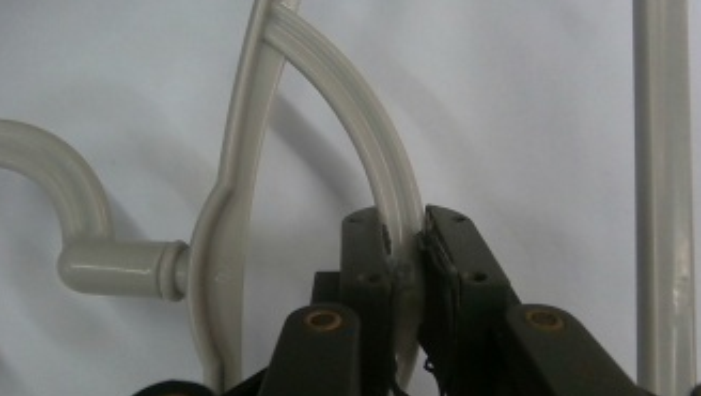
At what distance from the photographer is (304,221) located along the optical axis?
0.14 meters

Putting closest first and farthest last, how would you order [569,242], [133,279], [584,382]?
[584,382] < [133,279] < [569,242]

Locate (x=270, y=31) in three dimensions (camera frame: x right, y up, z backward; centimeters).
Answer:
(-1.7, 3.5, -9.9)

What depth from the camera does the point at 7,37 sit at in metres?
0.15

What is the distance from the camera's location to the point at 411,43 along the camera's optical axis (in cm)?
15.0

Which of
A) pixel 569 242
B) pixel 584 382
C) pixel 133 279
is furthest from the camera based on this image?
pixel 569 242

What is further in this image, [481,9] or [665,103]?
[481,9]

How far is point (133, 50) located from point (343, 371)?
0.13 m

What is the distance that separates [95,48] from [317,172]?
0.267 ft

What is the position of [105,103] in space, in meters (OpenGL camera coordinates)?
(-0.075, 0.029, -0.146)

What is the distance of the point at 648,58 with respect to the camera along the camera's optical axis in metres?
0.10

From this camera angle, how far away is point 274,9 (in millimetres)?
100

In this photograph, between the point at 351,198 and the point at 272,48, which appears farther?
the point at 351,198

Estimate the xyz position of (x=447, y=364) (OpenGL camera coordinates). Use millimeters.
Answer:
(16, -28, -75)

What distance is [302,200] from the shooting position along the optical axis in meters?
0.14

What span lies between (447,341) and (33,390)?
0.12 meters

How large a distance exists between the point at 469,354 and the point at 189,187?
0.325 feet

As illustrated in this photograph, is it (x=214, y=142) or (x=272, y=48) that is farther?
(x=214, y=142)

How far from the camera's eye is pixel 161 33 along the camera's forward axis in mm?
151

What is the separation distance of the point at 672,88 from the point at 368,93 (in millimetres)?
65

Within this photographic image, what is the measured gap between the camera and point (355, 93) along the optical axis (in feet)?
0.32

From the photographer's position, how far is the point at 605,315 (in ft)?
0.43

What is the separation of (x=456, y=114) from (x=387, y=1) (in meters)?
0.04
